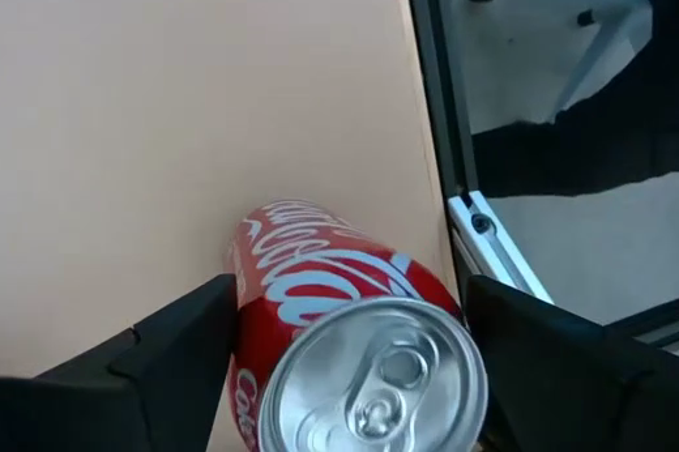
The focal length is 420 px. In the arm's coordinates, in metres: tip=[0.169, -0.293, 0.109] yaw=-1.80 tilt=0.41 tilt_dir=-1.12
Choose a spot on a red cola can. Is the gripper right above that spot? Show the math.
Red cola can: at (344, 328)
Going straight down, the gripper lands at: (352, 294)
Offset right in the picture ≈ -0.014 m
Offset up in the picture ≈ 0.002 m
Picture right, in the arm's axes = (cos(yaw), sin(yaw)) = (cos(-1.80), sin(-1.80)) = (-0.227, -0.974)
Picture up, in the arm's axes = (-sin(yaw), cos(yaw)) = (0.974, -0.227)
Move = offset right × picture right + offset up × picture up = -0.014 × (-0.227, -0.974) + 0.002 × (0.974, -0.227) = (0.005, 0.013) m
Target = tip + move = (0.169, -0.293) + (0.005, 0.013) = (0.174, -0.280) m
Length of the move = √(0.005² + 0.013²) = 0.014 m
Lined up (within 0.02 m)? 0.014 < 0.02, so yes
